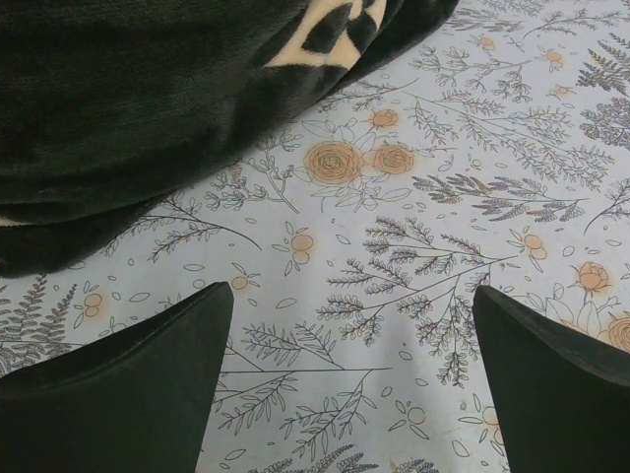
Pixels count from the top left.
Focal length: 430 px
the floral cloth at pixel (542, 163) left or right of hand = Right.
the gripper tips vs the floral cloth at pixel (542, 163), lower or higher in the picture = Lower.
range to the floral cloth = 29.0 cm.
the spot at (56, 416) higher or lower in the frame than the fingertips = Lower.
